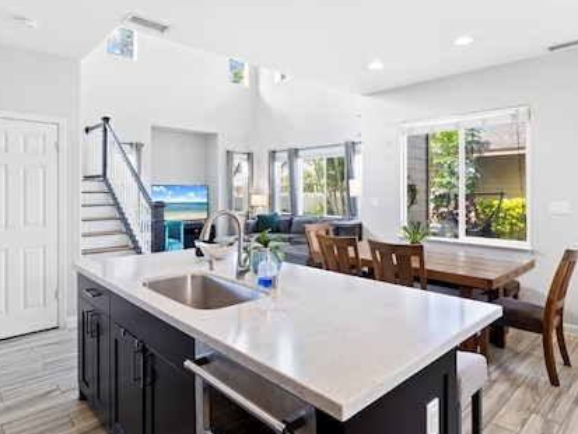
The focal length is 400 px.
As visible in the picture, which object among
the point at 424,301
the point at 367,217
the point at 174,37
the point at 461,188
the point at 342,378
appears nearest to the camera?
the point at 342,378

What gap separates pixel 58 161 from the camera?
382 cm

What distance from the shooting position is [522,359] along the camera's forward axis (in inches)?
123

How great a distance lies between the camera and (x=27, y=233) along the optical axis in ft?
12.1

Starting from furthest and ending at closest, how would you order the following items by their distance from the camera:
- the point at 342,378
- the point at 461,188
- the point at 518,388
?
the point at 461,188, the point at 518,388, the point at 342,378

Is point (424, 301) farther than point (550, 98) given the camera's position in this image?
No

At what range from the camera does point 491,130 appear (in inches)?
164

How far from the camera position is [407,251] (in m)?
2.86

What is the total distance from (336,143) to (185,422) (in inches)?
239

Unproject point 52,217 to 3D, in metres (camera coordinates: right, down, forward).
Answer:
(-2.26, 0.00, 3.81)

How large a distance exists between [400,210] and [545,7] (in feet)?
8.76

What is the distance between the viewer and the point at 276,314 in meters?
1.48

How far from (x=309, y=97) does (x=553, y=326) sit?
572 centimetres

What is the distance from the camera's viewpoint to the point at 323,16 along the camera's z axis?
2.88 metres

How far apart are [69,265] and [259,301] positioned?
3.05m

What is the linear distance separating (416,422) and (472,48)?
3.41 metres

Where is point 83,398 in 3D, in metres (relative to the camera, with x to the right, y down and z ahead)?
(-1.30, 1.14, 2.58)

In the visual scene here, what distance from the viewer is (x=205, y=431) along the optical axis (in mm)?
1383

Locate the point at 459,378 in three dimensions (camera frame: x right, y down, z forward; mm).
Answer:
(679, 637, 1602)

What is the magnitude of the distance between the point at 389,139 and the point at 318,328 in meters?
4.08

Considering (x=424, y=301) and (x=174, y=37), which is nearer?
(x=424, y=301)

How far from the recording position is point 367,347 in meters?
1.17

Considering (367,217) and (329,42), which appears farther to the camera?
(367,217)
